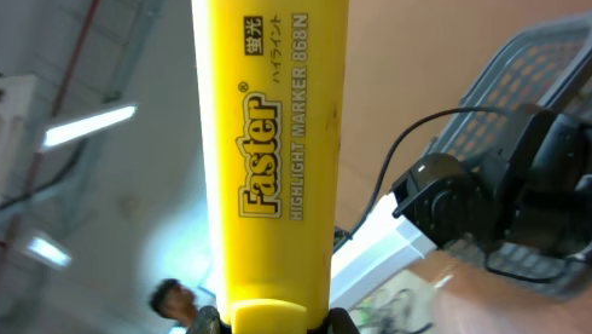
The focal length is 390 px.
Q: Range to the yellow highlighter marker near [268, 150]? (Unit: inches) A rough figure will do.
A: 3
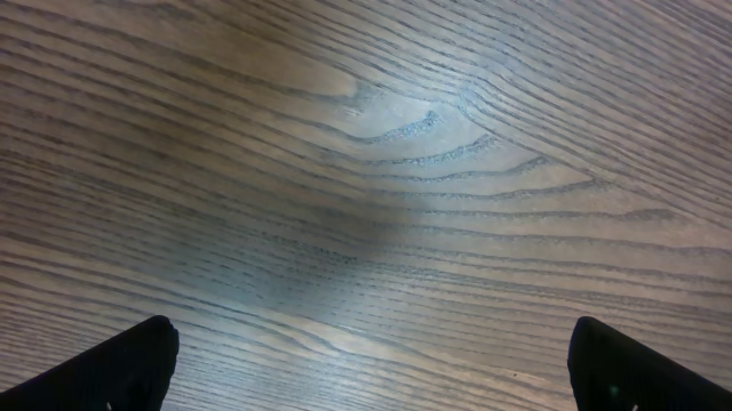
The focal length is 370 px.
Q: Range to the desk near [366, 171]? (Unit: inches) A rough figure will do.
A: 7
